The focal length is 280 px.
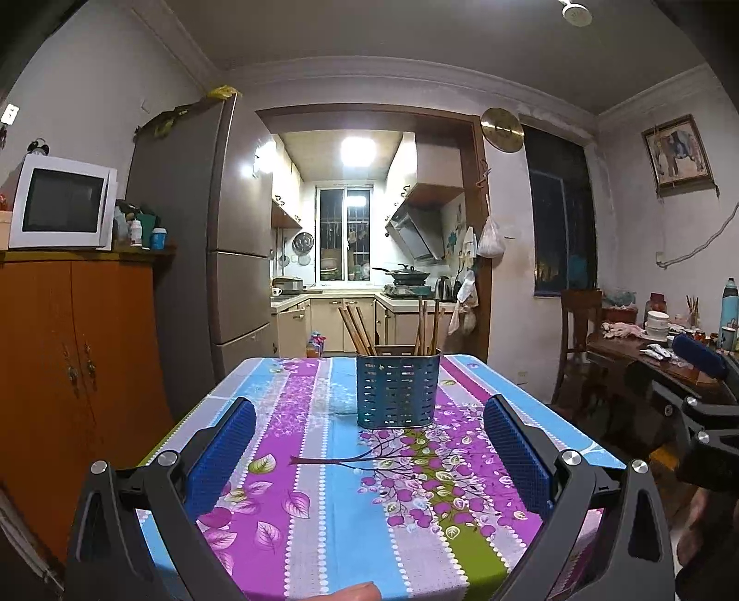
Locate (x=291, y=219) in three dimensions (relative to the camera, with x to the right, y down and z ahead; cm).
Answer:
(-87.1, -107.4, 301.3)

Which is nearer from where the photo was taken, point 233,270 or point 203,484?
point 203,484

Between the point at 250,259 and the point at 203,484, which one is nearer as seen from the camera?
the point at 203,484

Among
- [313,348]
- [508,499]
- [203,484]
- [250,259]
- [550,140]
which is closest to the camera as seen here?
[203,484]

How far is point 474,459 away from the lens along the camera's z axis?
38.2 centimetres

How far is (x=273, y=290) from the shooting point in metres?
3.092

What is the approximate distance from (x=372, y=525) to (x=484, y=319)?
1.638m

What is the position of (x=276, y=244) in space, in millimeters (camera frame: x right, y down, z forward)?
(-1211, -929, 3560)

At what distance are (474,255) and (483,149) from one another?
743mm

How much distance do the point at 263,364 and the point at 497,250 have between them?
1445 mm

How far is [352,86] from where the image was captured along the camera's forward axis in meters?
1.451

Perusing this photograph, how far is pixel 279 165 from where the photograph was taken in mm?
2289

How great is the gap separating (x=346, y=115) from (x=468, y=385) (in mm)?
1746

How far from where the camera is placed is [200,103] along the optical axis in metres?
0.828

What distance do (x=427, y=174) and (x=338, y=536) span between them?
2063 mm

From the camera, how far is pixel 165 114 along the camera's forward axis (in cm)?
80.6

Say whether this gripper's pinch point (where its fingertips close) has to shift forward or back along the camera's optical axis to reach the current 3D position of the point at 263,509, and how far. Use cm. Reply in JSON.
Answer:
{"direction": "forward", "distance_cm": 14.4}

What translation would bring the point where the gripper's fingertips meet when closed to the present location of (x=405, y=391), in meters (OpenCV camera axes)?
(0.064, 0.099, 0.349)

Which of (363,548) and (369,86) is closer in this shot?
(363,548)

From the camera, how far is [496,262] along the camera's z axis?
5.369ft

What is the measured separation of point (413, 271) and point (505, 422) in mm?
2601

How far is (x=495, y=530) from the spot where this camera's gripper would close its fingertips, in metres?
0.278

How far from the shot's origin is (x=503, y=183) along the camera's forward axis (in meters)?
1.581

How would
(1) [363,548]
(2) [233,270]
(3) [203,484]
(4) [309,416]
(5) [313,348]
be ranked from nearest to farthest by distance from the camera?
(3) [203,484], (1) [363,548], (4) [309,416], (2) [233,270], (5) [313,348]

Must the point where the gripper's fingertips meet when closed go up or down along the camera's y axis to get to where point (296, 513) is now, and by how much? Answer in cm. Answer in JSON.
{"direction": "down", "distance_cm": 20.6}

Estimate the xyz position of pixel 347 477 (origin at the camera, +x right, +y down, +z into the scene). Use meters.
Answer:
(-0.030, 0.229, 0.353)

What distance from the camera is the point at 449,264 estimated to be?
92.83 inches
